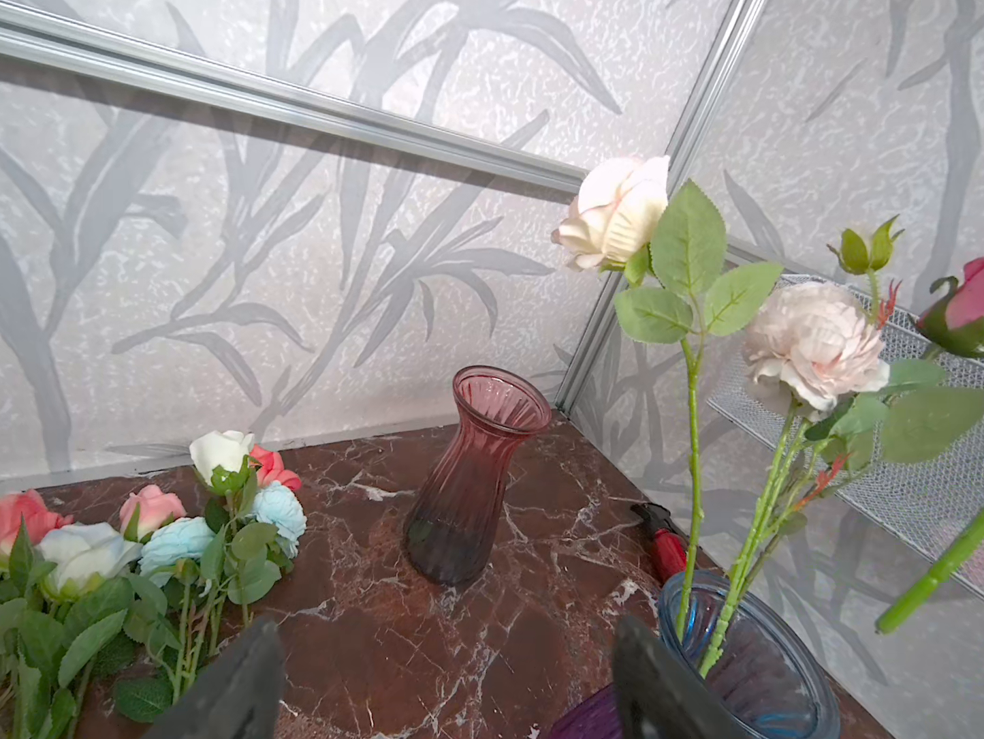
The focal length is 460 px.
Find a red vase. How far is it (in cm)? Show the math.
Location: (450, 530)
Edge pixels: (440, 582), (511, 373)
Size in the image = sqrt((511 - 440)^2 + (582 - 373)^2) = 221 px
Real size ≈ 22.4 cm
Distance = focal length * real size / size in the image = 460 * 22.4 / 221 = 46.6 cm
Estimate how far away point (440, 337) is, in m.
0.713
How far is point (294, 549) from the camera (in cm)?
46.3
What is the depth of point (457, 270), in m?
0.661
